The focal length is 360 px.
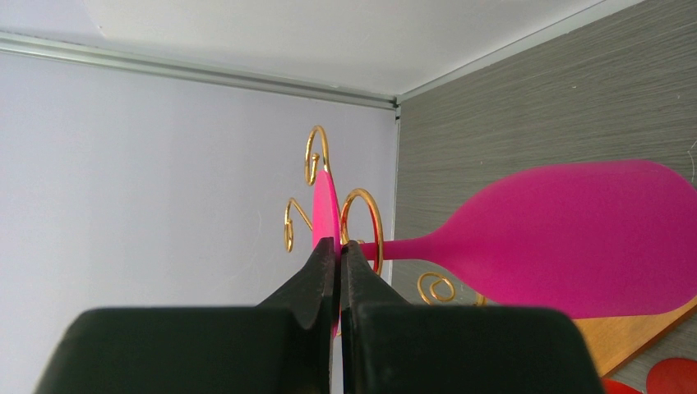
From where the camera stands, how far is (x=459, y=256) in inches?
6.29

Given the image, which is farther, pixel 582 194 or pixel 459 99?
pixel 459 99

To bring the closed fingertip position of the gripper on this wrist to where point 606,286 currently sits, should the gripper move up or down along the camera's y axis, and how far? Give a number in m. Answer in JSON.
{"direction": "down", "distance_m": 0.019}

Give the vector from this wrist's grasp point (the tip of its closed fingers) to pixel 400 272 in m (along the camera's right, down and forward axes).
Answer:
(0.129, 0.142, 0.647)

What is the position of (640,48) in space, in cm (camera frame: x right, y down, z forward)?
(30.8, -16.0, 36.5)

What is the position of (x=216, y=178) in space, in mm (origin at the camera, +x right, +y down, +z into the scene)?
(-275, -50, 765)

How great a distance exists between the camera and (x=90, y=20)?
0.55m

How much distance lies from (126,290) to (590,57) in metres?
0.86

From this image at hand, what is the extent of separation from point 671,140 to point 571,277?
0.988 ft

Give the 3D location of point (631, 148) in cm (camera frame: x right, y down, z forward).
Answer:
(30.2, -5.5, 36.9)

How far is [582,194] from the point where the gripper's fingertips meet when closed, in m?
0.11

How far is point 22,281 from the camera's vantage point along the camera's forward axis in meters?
0.65

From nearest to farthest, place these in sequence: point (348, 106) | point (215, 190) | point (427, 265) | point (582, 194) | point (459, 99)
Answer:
point (582, 194) < point (459, 99) < point (427, 265) < point (215, 190) < point (348, 106)

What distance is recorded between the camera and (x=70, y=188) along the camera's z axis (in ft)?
2.19

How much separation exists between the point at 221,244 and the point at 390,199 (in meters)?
0.40

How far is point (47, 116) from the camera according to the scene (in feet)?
2.14

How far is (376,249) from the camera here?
0.16 m

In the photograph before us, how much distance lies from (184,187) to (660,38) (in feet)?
2.52

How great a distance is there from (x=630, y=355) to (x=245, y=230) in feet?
2.22

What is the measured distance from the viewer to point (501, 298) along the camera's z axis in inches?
6.16

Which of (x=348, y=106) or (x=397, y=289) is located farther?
(x=348, y=106)

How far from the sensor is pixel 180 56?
681 mm

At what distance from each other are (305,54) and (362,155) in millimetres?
312

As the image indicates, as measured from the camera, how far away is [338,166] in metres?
0.87

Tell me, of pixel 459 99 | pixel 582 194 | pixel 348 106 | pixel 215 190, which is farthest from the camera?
pixel 348 106

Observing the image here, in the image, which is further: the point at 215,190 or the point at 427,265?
the point at 215,190

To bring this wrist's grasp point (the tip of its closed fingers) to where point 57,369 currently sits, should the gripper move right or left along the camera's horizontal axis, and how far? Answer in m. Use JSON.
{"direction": "left", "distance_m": 0.021}
